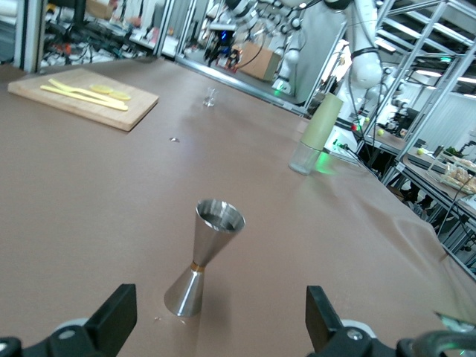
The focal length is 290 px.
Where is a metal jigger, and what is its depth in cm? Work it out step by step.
Location: (219, 221)
Endpoints: (172, 311), (227, 203)
Span in pixels = √((227 − 172)² + (311 − 203)²) = 121 px
True span ≈ 12.5 cm
Distance = focal length × true span / span in pixels = 290 × 12.5 / 121 = 30.0 cm
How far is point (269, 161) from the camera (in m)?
0.837
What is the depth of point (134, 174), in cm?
48.9
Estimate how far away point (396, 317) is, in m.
0.423
